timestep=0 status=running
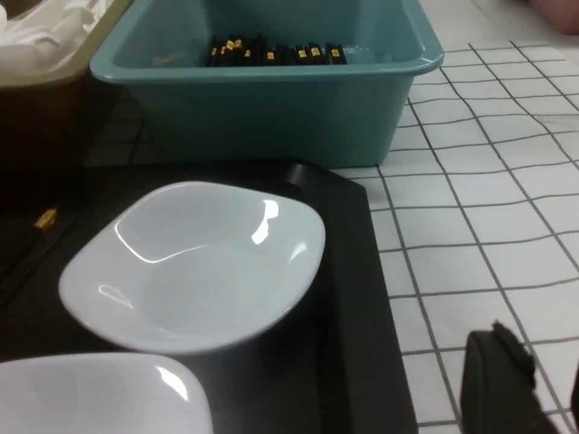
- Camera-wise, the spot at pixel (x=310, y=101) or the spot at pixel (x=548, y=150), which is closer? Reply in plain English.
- Between the spot at pixel (x=548, y=150) and the spot at pixel (x=310, y=101), the nearer to the camera turns out to be the spot at pixel (x=310, y=101).
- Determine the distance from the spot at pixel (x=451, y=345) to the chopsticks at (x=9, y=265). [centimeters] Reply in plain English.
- The estimated distance from the chopsticks at (x=9, y=265) to the spot at pixel (x=451, y=345) is 27.0 cm.
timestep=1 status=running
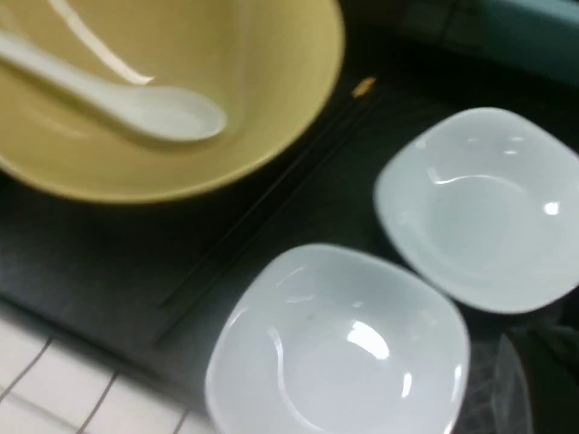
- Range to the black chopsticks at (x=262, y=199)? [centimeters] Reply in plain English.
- Measured from the camera, the black chopsticks at (x=262, y=199) is 37.5 cm away.
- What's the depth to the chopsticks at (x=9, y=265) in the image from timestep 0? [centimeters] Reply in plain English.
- The chopsticks at (x=9, y=265) in the image from timestep 0 is at a depth of 35.6 cm.
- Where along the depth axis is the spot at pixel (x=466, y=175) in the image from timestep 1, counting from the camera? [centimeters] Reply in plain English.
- The range from the camera to the spot at pixel (x=466, y=175) in the image from timestep 1 is 36.0 cm.
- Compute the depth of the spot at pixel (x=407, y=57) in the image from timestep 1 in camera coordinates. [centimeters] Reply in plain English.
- The spot at pixel (x=407, y=57) in the image from timestep 1 has a depth from the camera of 42.1 cm.
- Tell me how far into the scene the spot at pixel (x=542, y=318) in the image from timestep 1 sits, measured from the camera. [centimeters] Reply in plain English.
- In camera coordinates, the spot at pixel (x=542, y=318) in the image from timestep 1 has a depth of 31.5 cm.
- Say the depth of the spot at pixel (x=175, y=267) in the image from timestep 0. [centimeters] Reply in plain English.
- Looking through the camera, the spot at pixel (x=175, y=267) in the image from timestep 0 is about 33.4 cm away.
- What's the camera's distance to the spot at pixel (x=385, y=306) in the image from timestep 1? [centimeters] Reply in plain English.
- The estimated depth of the spot at pixel (x=385, y=306) in the image from timestep 1 from the camera is 31.5 cm.
